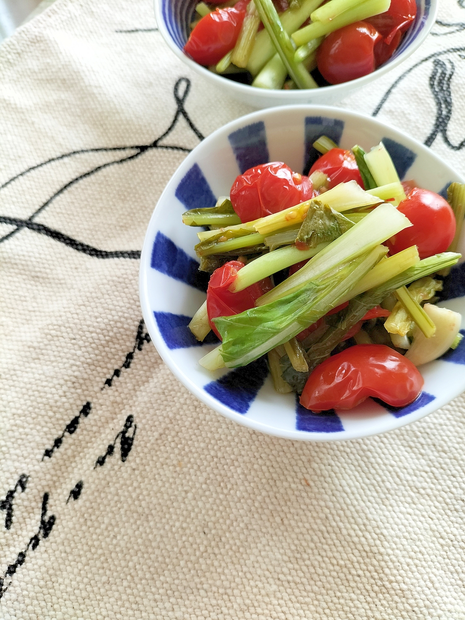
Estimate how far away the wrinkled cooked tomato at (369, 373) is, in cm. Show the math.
Endpoints: (303, 388), (424, 381)
Real size ~ 3.5 cm
Apparent size = sqrt((424 - 303)**2 + (388 - 381)**2) = 121 px
Focal length ~ 520 px
Distance = focal length * real size / apparent size = 520 * 3.5 / 121 = 15.0 cm
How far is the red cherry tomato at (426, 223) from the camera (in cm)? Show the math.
Endpoints: (419, 188), (420, 258)
Real size ~ 2.2 cm
Apparent size = sqrt((420 - 419)**2 + (258 - 188)**2) = 70 px
Distance = focal length * real size / apparent size = 520 * 2.2 / 70 = 16.3 cm
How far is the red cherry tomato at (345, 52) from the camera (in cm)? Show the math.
Endpoints: (316, 56), (375, 57)
Real size ~ 2.3 cm
Apparent size = sqrt((375 - 316)**2 + (57 - 56)**2) = 59 px
Distance = focal length * real size / apparent size = 520 * 2.3 / 59 = 20.3 cm
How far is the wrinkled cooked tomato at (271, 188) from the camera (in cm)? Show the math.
Endpoints: (232, 207), (308, 177)
Real size ~ 2.6 cm
Apparent size = sqrt((308 - 232)**2 + (207 - 177)**2) = 82 px
Distance = focal length * real size / apparent size = 520 * 2.6 / 82 = 16.5 cm
